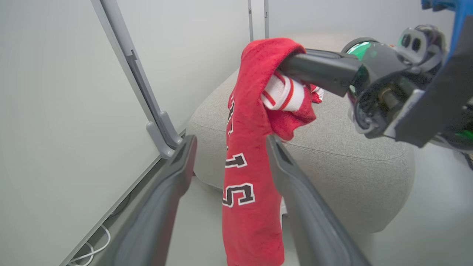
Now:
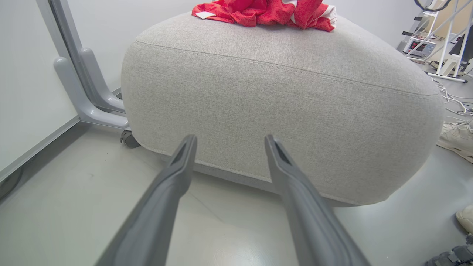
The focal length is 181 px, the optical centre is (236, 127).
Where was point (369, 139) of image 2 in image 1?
[340, 190]
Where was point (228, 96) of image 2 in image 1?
hidden
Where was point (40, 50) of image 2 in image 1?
[139, 121]
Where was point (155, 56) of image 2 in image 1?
[202, 133]
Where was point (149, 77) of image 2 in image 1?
[200, 145]
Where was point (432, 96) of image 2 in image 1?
[390, 160]
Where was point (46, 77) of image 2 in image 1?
[142, 135]
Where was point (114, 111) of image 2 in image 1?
hidden
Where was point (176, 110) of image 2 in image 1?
[217, 163]
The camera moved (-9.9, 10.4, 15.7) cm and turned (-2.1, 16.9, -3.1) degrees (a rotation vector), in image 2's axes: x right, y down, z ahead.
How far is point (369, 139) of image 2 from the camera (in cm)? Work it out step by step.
In image 1: (340, 190)
Lens distortion: small
Without the rotation = (340, 190) rotated by (2.1, -16.9, 3.1) degrees = (274, 180)
Shift in x = 274 − 369 = -95 px
Pixels from centre = 274 − 236 = 38 px
Depth = (focal length × move right − pixels from centre × move ahead) / shift = (181 × (-9.9) − 38 × 15.7) / (-95) = (-1791.9 − 596.6) / (-95) = -2388.5 / (-95) = 25.1 cm
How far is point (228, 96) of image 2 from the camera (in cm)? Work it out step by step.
In image 1: hidden, so can't triangulate
Estimated depth ≈ 27.1 cm
